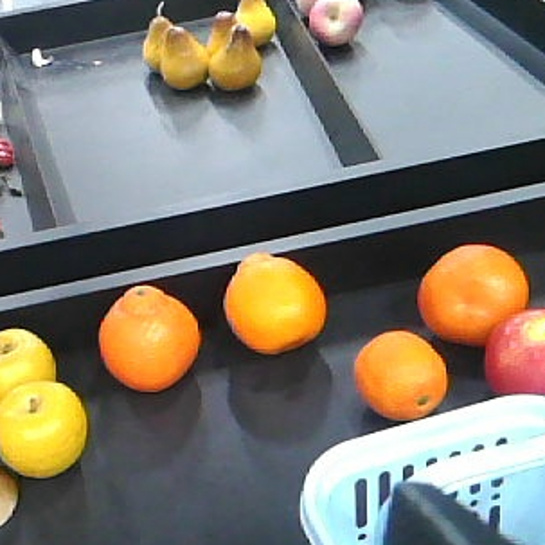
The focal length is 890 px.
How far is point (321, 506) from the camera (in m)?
0.515
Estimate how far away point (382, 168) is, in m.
0.952
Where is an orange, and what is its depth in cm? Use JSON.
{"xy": [475, 288], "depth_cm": 77.0}
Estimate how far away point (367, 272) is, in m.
0.892
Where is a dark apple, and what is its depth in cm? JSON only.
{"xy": [542, 351], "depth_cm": 69.2}
